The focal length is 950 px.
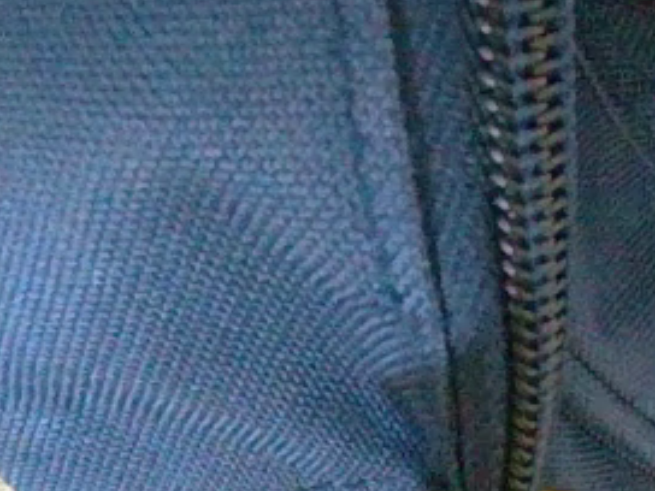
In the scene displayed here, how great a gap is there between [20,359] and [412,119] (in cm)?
4.9

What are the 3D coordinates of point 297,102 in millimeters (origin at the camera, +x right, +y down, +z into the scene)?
(-2, -11, 75)

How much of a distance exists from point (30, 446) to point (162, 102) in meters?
0.047

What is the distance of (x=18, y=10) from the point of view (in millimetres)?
83

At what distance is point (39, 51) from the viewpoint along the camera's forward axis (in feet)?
0.271

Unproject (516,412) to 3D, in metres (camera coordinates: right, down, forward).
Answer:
(0.016, 0.014, 0.081)

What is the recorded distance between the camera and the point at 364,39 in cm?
7.1

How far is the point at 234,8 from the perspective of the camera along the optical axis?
74 millimetres

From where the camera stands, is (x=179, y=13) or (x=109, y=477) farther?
(x=109, y=477)

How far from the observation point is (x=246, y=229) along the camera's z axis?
3.25 inches

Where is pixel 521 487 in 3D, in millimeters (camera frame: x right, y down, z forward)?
(17, 22, 84)

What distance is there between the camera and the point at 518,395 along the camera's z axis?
0.264 ft

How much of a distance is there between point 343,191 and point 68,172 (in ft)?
0.081

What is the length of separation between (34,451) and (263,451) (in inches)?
1.02

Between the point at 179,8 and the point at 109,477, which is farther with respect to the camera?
the point at 109,477

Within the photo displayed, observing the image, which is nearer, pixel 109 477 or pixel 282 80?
pixel 282 80

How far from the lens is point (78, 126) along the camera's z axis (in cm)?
8.3

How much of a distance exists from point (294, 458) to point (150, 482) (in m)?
0.018

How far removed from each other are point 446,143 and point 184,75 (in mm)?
22

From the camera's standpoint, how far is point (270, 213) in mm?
81

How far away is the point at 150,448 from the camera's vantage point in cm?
10.2
